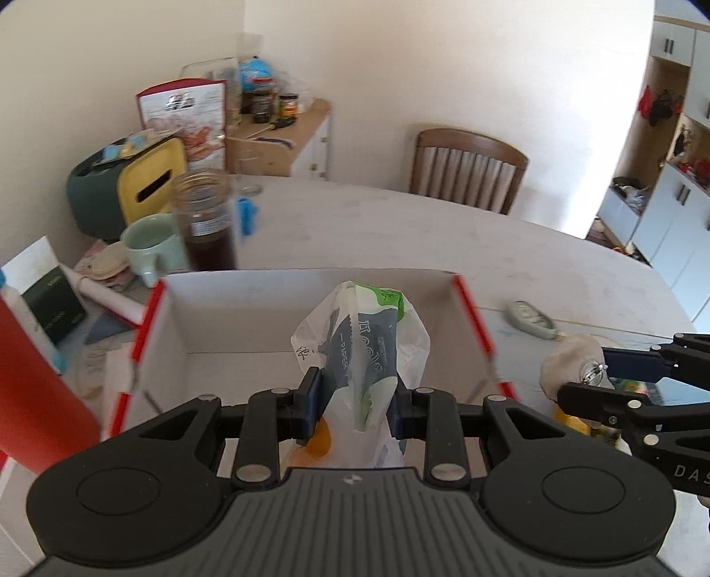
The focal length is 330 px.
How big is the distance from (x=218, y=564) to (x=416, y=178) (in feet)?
4.056

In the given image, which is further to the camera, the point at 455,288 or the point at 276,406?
the point at 455,288

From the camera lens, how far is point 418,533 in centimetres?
4.4

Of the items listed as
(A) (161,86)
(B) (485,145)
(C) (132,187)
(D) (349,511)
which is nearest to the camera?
(D) (349,511)

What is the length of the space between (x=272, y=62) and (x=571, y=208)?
4.599 feet

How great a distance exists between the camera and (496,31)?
2.651 feet

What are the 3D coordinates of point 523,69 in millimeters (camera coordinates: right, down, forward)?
(631, -830, 889)

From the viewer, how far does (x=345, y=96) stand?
1.057 meters

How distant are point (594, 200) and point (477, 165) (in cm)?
65.2

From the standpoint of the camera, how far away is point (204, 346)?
1.058 ft

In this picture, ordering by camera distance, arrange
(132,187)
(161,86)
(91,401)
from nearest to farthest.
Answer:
(91,401), (132,187), (161,86)

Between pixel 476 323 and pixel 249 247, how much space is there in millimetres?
347

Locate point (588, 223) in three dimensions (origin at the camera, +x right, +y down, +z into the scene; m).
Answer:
(1.137, -0.349, 1.274)

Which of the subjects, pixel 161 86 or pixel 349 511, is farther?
pixel 161 86

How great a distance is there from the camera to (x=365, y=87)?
1025 millimetres

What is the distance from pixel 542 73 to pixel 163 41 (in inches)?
48.67

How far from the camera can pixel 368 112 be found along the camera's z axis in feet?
3.576

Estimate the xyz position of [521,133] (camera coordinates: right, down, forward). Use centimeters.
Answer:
(66.2, -63.4, 106.3)

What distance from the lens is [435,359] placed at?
0.350 meters

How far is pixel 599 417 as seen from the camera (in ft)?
0.426

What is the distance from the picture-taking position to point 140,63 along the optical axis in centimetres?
47.0

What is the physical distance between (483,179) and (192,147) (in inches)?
41.19
